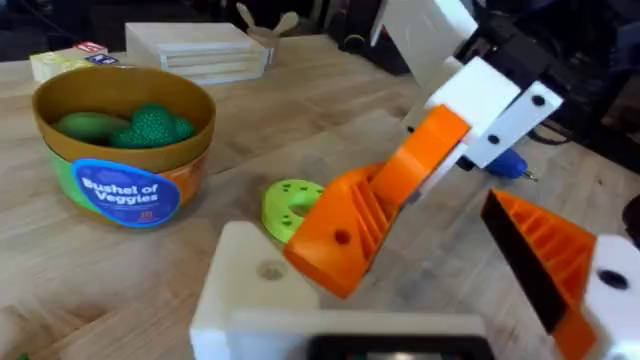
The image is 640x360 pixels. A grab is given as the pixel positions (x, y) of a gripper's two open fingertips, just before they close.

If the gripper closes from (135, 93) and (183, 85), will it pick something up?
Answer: No

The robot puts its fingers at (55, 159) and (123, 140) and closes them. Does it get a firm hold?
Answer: No

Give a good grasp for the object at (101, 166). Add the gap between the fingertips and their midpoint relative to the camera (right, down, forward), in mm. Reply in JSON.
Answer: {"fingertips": [[25, 140], [138, 140]], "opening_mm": 83, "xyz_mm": [-202, -38, 316]}

